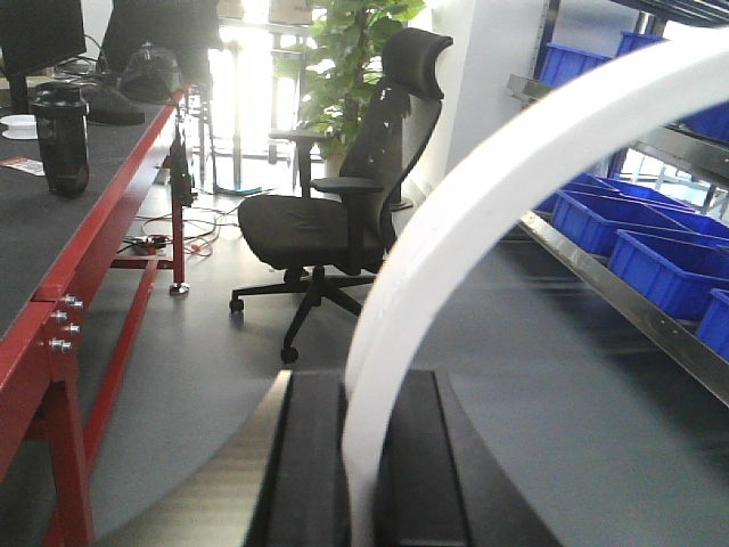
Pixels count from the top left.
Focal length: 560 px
Please report the distance between the lens and the spot at <620, 521>. Measure in feet.
Approximately 5.0 feet.
Does the white curved PVC pipe located at <490, 184> or the spot at <483, 321> sit farther from the camera?
The more distant is the spot at <483, 321>.
How far apart, point to point, are the spot at <620, 521> and the white curved PVC pipe located at <490, 184>, in feet?
Roughly 5.8 feet.
Not the pixel distance, the real one: how far is the spot at <706, 349> from the spot at <631, 448>, in feet?
approx 1.4 feet
which of the spot at <706, 349> and the spot at <357, 386> does the camera see from farther away
The spot at <706, 349>, I'd say.
How far away does the spot at <58, 145> sit from the point where this was shot, in feet?
Its depth is about 3.1 feet.
